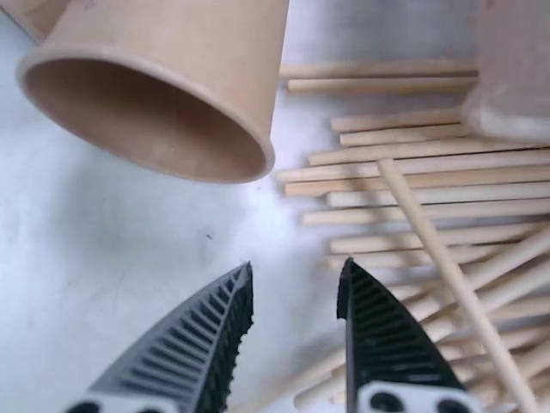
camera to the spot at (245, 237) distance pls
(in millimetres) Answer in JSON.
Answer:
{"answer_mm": 165}
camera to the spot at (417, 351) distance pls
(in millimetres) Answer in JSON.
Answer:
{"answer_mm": 86}
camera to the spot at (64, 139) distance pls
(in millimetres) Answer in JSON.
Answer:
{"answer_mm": 187}
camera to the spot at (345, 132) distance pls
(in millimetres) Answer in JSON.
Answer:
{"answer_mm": 166}
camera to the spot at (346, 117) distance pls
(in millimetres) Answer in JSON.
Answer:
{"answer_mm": 166}
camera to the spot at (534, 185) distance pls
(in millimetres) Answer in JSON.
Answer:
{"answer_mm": 153}
